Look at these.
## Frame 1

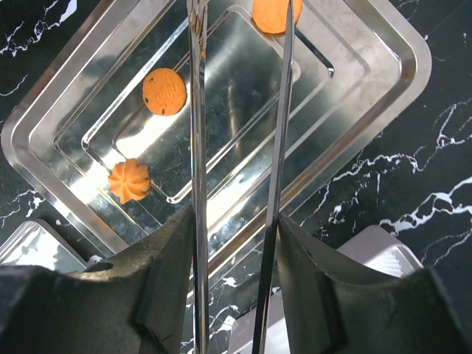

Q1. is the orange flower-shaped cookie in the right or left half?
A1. left

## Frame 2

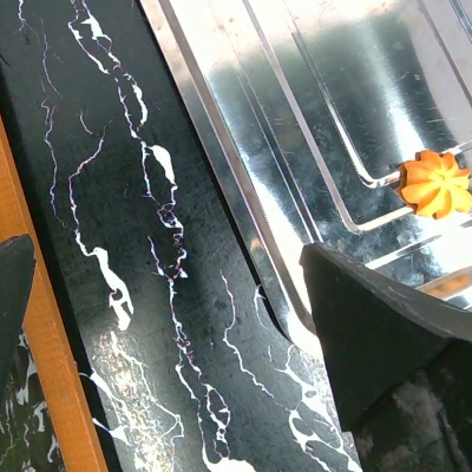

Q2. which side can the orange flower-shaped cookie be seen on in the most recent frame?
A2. right

